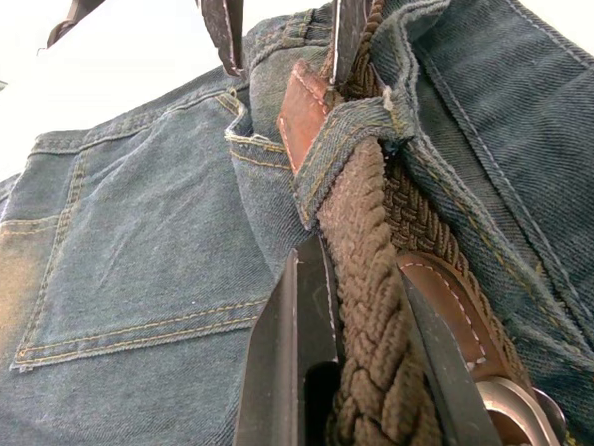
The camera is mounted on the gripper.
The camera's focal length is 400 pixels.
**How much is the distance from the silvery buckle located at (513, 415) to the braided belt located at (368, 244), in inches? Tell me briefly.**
Roughly 1.7 inches.

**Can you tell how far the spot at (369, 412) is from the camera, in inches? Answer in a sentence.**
The depth is 2.2 inches.

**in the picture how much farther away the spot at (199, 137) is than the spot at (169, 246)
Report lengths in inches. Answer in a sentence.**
It's 1.1 inches farther away.

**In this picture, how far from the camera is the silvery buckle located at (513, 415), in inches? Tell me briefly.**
Approximately 2.8 inches.

